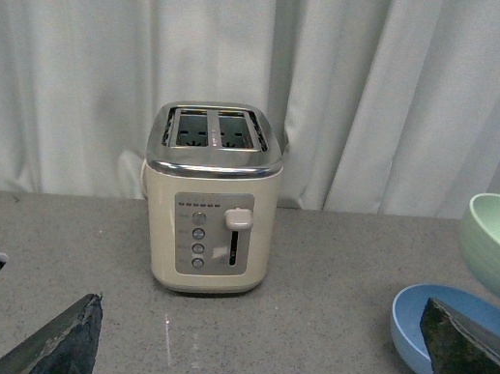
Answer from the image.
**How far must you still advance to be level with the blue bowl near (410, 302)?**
272 millimeters

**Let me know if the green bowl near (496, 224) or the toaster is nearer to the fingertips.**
The toaster

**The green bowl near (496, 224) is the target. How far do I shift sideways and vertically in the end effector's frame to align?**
289 millimeters right; 129 millimeters down

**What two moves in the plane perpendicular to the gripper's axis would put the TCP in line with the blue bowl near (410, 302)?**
210 millimeters right; 223 millimeters down

